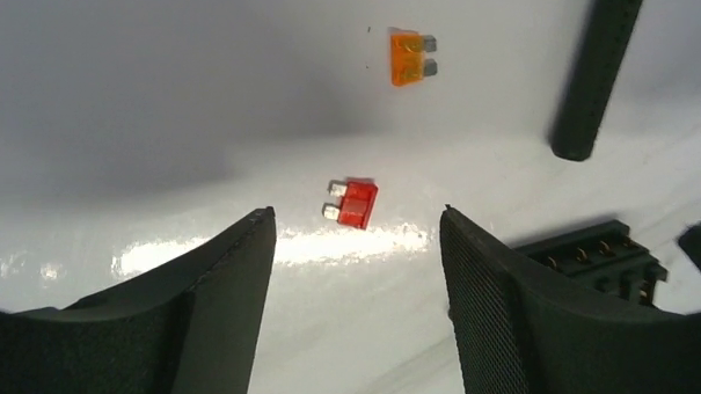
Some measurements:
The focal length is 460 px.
Q: does the gripper's pointing line pass within 2.1 centimeters of the loose orange fuse at [410, 57]
(yes/no)
A: no
Q: Which one is the hand closer to, the loose red fuse at [355, 203] or the fuse box at [594, 255]?
A: the loose red fuse
Q: how far in front of the tool tip is the loose orange fuse at [410, 57], along the approach
A rough figure will do.
A: 6 centimeters
